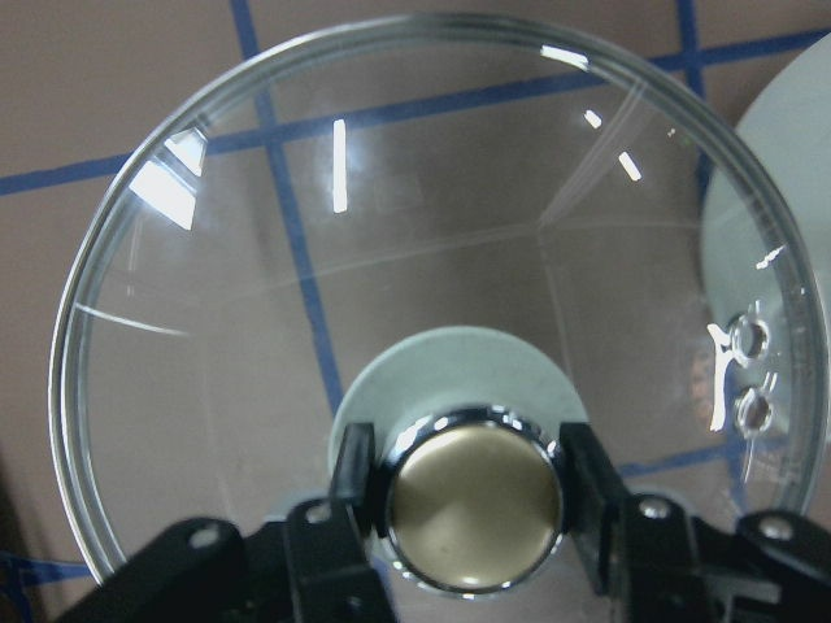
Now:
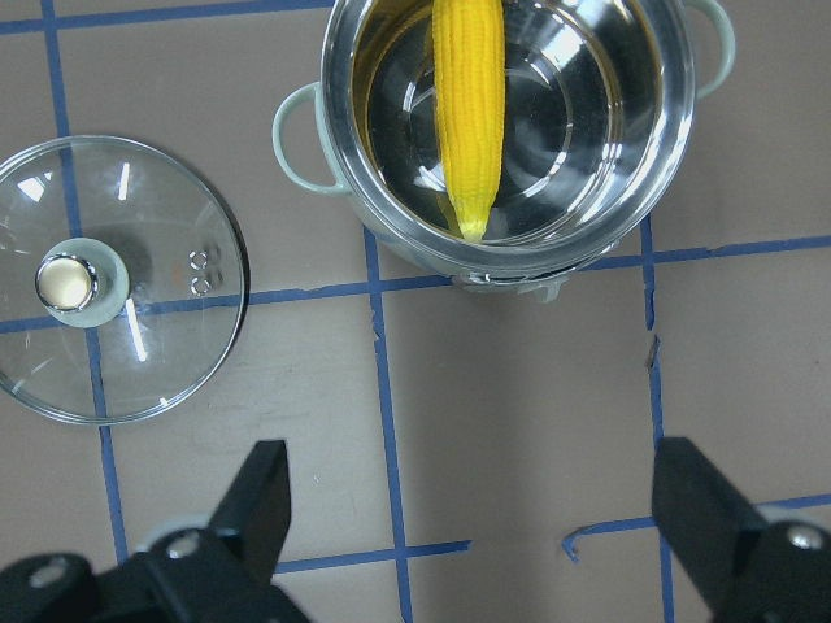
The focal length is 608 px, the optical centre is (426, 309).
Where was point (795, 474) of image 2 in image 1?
out of view
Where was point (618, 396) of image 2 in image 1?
out of view
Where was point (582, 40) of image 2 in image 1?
out of view
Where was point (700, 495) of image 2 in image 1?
on the gripper
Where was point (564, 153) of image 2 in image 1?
out of view
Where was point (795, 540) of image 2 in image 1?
on the gripper
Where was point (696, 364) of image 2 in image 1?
out of view
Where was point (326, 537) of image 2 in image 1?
out of view
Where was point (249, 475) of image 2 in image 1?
on the gripper
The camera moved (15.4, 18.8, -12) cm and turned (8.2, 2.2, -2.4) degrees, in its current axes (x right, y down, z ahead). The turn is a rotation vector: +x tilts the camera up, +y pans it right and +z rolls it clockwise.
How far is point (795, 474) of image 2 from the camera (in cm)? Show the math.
Match in image 1: out of view, so can't triangulate
Depth ≈ 55.9 cm
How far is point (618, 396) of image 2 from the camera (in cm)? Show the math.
Match in image 1: out of view, so can't triangulate
Depth ≈ 54.3 cm
